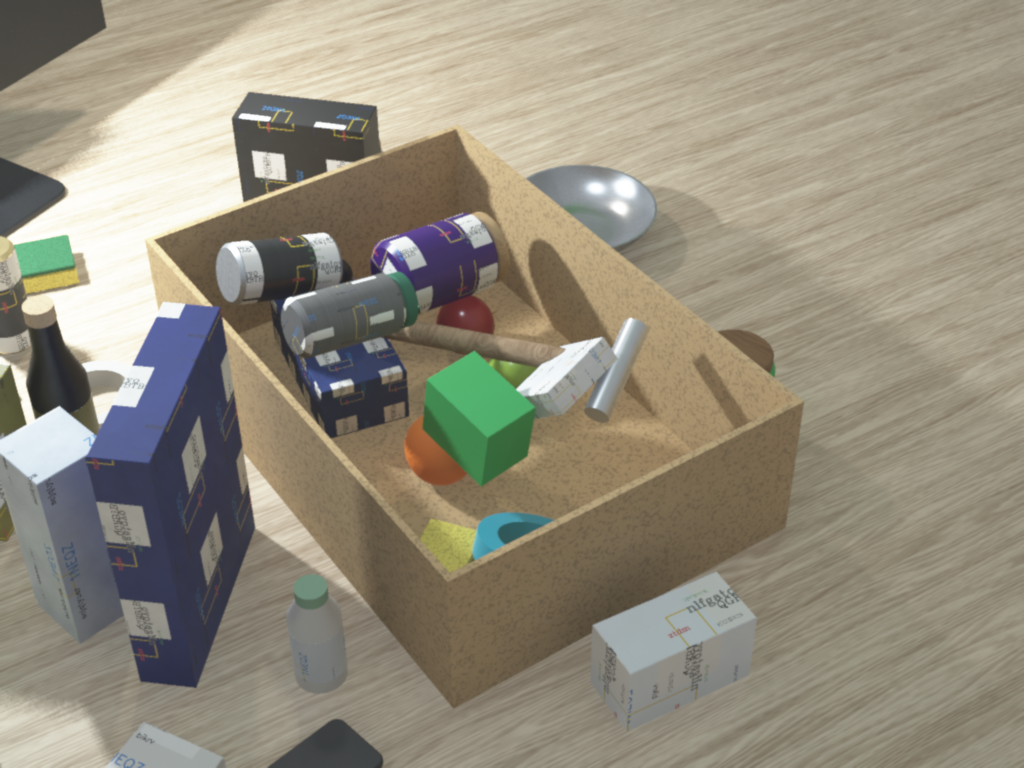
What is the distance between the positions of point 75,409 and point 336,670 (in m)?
0.385

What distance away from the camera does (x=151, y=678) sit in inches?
58.81

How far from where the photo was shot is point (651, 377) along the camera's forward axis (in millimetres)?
1741

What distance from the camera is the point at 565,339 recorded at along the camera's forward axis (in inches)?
73.60

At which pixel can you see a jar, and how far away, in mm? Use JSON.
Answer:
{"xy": [446, 258], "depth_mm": 1753}

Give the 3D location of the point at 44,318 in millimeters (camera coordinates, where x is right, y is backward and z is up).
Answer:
(-446, -1549, 62)

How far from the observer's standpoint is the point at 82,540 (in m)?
1.471

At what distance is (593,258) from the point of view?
68.83 inches

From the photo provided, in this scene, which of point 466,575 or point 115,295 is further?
point 115,295

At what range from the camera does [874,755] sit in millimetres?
1432

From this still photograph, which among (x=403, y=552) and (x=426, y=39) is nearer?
(x=403, y=552)

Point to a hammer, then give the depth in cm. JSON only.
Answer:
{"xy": [537, 355], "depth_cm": 165.1}

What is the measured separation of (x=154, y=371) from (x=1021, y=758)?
2.718 ft

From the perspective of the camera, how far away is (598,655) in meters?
1.454

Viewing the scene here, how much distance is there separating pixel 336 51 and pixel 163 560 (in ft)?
3.896

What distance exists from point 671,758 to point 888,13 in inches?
56.15

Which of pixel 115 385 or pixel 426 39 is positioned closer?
pixel 115 385

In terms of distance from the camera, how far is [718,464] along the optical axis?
4.943 feet

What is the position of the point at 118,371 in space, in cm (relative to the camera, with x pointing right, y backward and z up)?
(-43.6, -179.9, 1.4)
